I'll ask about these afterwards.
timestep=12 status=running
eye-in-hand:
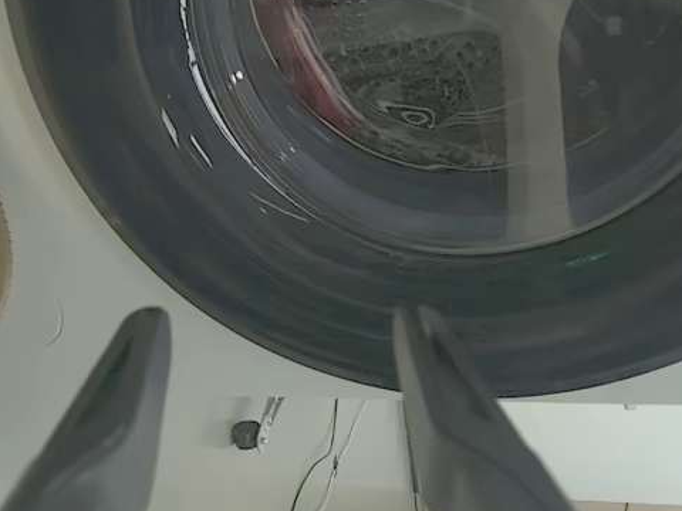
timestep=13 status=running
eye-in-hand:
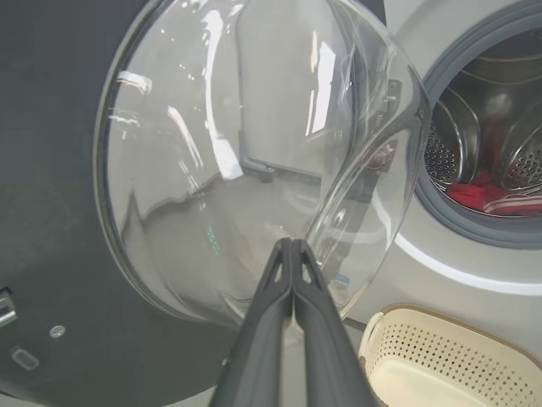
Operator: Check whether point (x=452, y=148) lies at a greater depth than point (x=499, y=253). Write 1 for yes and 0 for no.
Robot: 1
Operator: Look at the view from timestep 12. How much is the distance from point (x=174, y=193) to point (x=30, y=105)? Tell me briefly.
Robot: The actual distance between point (x=174, y=193) and point (x=30, y=105) is close to 9.7 cm.
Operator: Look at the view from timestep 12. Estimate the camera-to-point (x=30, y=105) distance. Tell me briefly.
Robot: Point (x=30, y=105) appears at a camera distance of 38.0 cm.
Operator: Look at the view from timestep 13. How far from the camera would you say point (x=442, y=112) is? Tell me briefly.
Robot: Along the camera's viewing axis, point (x=442, y=112) is 65.3 cm out.
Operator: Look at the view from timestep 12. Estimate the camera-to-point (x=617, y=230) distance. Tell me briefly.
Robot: Point (x=617, y=230) has a depth from the camera of 40.7 cm.
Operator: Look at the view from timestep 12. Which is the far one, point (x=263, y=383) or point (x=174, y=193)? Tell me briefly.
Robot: Of point (x=263, y=383) and point (x=174, y=193), the camera is farther from point (x=263, y=383).
